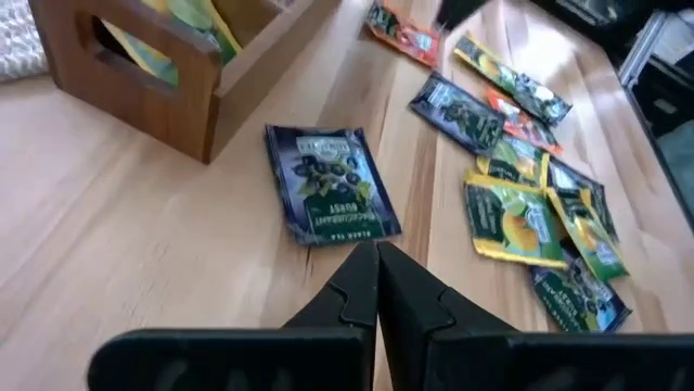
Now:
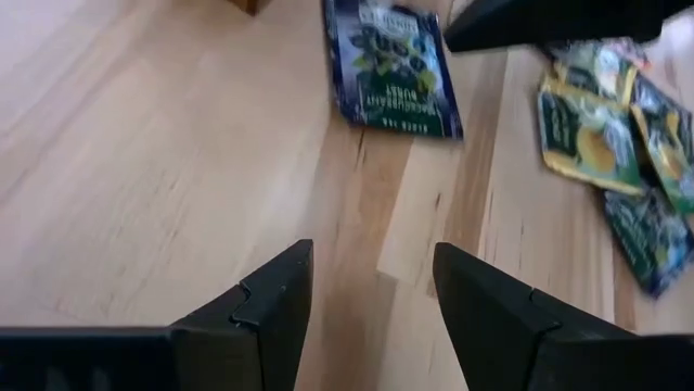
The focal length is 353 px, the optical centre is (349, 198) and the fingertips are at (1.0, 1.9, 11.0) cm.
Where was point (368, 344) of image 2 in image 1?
out of view
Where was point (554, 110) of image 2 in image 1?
[480, 201]
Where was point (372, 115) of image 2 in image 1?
[322, 234]
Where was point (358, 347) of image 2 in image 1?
out of view
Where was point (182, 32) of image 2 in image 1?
[148, 188]
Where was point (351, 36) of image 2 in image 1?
[294, 167]
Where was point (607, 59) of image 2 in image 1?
[522, 149]
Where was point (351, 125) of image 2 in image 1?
[302, 245]
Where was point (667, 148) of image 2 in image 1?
[583, 220]
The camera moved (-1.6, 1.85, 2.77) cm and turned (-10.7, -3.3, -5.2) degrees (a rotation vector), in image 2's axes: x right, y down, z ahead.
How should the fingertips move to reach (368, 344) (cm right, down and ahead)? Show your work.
Match in image 1: out of view, so can't triangulate
Depth by eye ≈ 12.1 cm
Right of the camera = (x − centre x) × depth ÷ focal length = (368 − 349) × 12.1 ÷ 353 = 0.7 cm
Down from the camera = (y − centre y) × depth ÷ focal length = (344 − 198) × 12.1 ÷ 353 = 5.0 cm
From the fingertips = (right, down, depth) − fingertips = (0.7, 5.0, 12.1) − (1.0, 1.9, 11.0) = (-0.3, 3.1, 1.1) cm
Would the fingertips close on that exact spot? no
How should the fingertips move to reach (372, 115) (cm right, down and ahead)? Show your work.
Match in image 1: (322, 234)
Lens distortion: small
With the camera's turn undone = (322, 234) rotated by (10.7, 3.3, 5.2) degrees = (342, 166)
Shift in y = 166 − 115 = 51 px
Pixels from centre = 166 − 198 = -32 px
Depth = (focal length × move down − pixels from centre × move ahead) ÷ shift = (353 × 1.85 − (-32) × 2.77) ÷ 51 = (653.05 − (-88.64)) ÷ 51 = 741.69 ÷ 51 = 14.5 cm
Right of the camera = (x − centre x) × depth ÷ focal length = (372 − 349) × 14.5 ÷ 353 = 0.9 cm
Down from the camera = (y − centre y) × depth ÷ focal length = (115 − 198) × 14.5 ÷ 353 = -3.4 cm
From the fingertips = (right, down, depth) − fingertips = (0.9, -3.4, 14.5) − (1.0, 1.9, 11.0) = (-0.1, -5.3, 3.5) cm
Would the fingertips close on that exact spot? no
